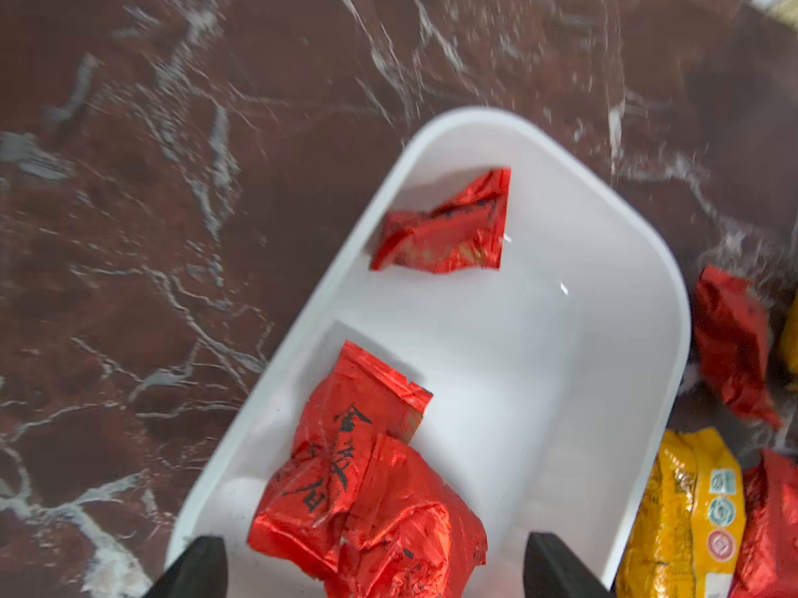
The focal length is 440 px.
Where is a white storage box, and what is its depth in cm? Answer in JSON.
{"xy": [548, 346], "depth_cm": 26.5}
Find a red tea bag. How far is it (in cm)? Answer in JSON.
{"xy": [731, 322], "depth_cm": 27.1}
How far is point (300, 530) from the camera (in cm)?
18.1
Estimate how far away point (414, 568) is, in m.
0.19
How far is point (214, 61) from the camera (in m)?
0.24
